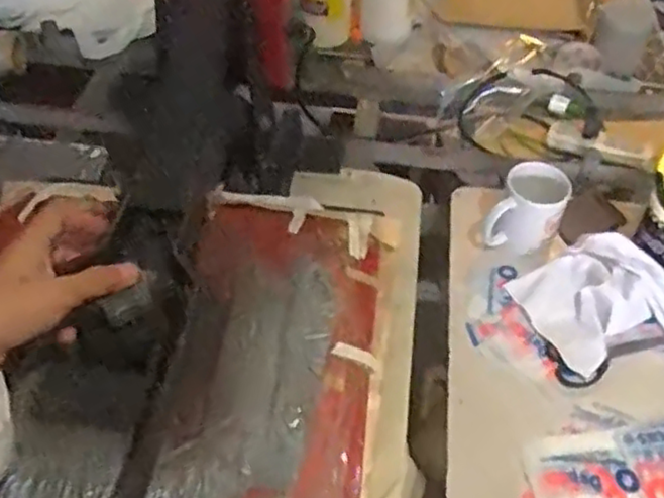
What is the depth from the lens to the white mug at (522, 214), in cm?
87.8
